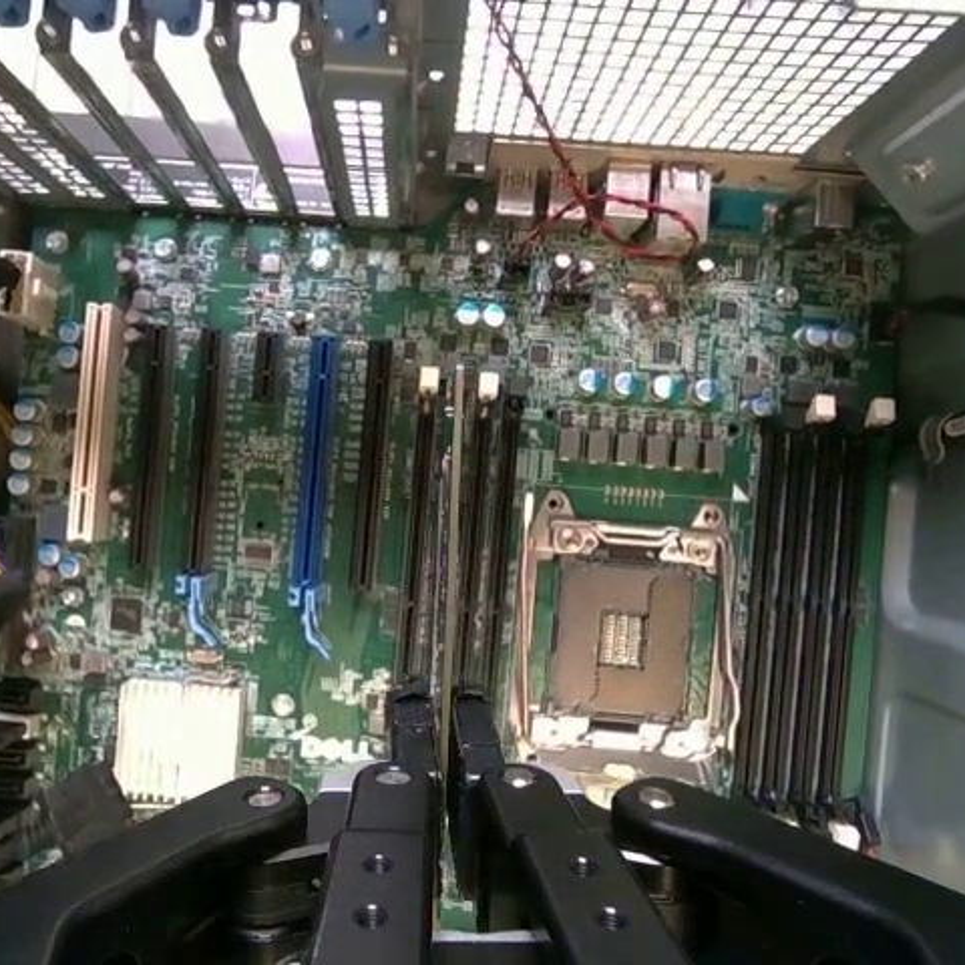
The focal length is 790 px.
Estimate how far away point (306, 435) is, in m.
0.285
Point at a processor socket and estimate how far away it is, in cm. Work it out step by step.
Pixel: (616, 632)
Opposite edges: (620, 750), (629, 521)
Size in the image = √((629 - 620)² + (750 - 521)²) = 229 px
Real size ≈ 8.2 cm
Distance from the camera = focal length · real size / size in the image = 790 · 8.2 / 229 = 28.3 cm
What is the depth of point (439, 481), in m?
0.288
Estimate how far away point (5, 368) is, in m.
0.294
